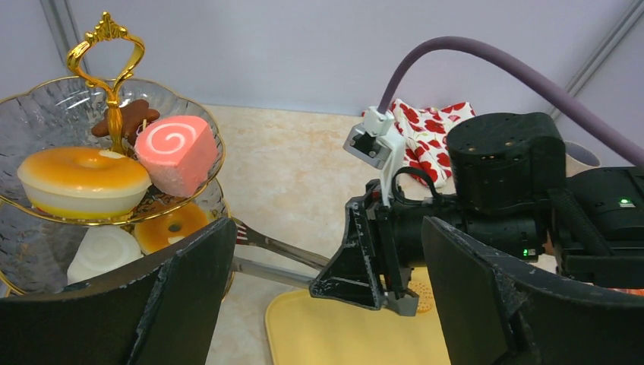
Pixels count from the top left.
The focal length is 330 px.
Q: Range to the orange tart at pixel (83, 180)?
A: approx. 19.4 cm
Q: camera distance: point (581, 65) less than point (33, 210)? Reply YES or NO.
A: NO
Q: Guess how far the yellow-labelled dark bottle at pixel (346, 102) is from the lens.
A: yellow-labelled dark bottle not found
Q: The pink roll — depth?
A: approx. 23.0 cm
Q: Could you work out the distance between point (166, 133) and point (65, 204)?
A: approx. 8.2 cm
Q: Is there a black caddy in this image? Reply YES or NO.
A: NO
